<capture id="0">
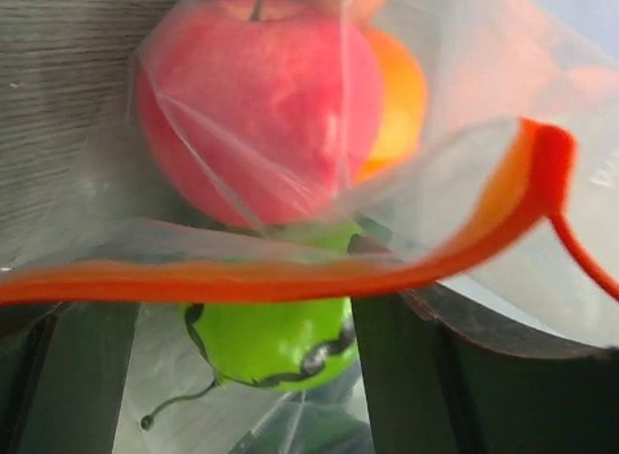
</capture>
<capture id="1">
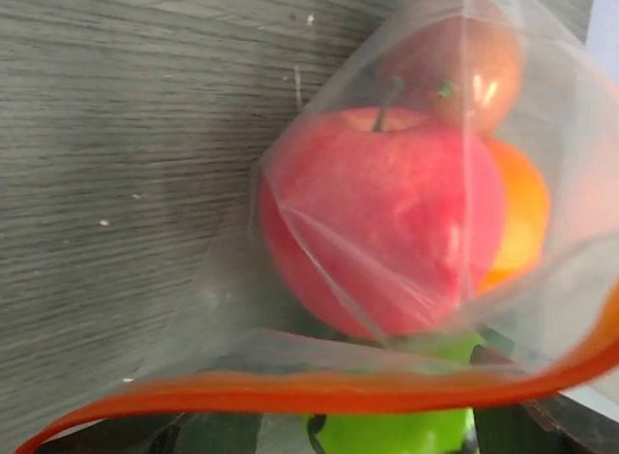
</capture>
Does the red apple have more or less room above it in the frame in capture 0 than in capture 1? less
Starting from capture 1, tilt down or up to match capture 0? down
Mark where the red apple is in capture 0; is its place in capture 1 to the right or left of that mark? right
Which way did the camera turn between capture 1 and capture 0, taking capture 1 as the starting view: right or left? right
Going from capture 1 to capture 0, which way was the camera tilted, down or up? down
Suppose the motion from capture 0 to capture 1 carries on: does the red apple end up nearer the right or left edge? right
